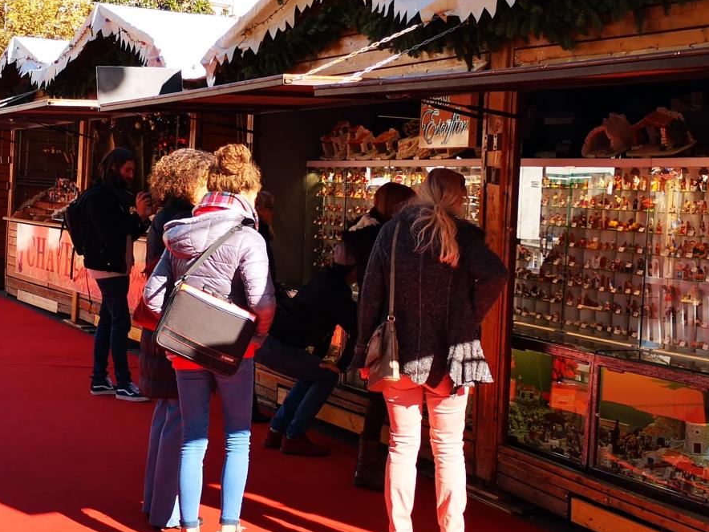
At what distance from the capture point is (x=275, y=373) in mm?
8354

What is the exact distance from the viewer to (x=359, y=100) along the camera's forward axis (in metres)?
7.68

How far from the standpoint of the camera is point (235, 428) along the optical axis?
194 inches

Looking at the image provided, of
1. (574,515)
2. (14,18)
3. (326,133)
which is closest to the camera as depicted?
(574,515)

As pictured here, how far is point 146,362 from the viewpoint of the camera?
5.32 metres

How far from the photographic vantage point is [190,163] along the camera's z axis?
5438mm

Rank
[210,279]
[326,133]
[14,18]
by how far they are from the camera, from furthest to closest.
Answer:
[14,18]
[326,133]
[210,279]

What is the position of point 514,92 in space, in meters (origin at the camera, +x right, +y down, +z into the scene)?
(0.91, -0.99, 6.37)

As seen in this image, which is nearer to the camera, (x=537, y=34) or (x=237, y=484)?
(x=237, y=484)

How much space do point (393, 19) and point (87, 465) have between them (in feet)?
11.6

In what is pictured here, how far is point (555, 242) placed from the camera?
21.3 feet

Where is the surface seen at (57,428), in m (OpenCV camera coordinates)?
(-1.98, 1.08, 7.42)

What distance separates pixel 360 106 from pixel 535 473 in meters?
4.57

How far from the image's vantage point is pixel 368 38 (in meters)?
8.05

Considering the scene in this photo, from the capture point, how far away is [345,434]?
25.4 ft

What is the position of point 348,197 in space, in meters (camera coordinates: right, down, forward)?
(-0.05, -0.58, 9.51)

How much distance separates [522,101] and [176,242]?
2463mm

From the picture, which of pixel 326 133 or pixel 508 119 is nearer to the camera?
pixel 508 119

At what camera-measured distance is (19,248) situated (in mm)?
15203

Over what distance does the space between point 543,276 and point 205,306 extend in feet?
8.13

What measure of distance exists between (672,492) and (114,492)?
288cm

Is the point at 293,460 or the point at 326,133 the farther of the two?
the point at 326,133

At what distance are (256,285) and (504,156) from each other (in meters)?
2.15
